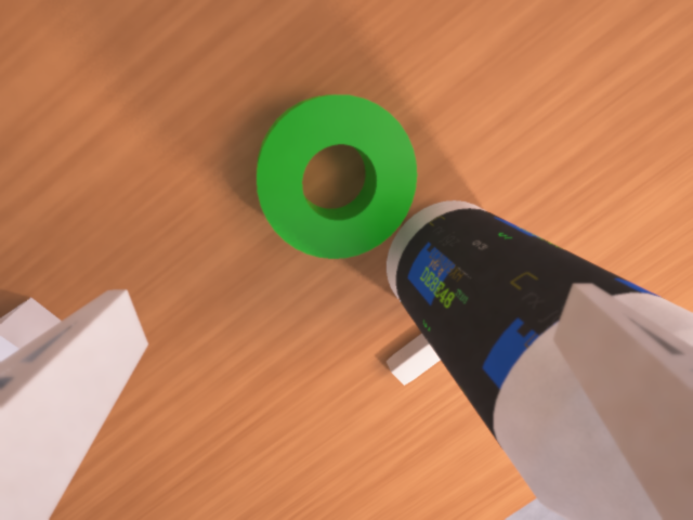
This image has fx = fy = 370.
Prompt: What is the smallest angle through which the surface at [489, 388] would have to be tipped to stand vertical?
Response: 0°

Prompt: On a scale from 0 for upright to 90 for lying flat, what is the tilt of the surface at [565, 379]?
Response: 0°

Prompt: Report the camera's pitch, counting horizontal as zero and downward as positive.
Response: 63°

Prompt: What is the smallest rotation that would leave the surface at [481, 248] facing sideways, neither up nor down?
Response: 0°

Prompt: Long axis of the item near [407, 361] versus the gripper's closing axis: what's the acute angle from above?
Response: 36°

